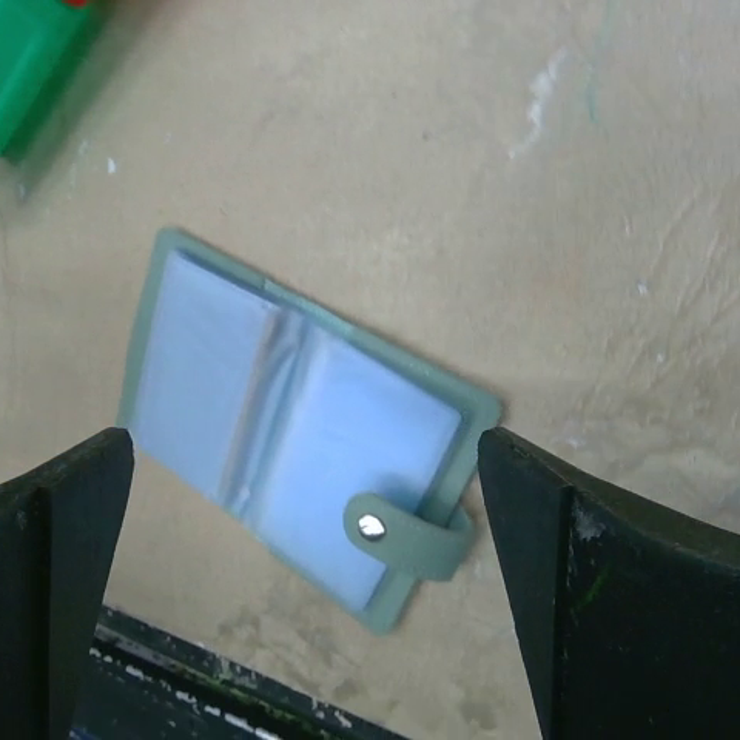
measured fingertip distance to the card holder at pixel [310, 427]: 0.082 m
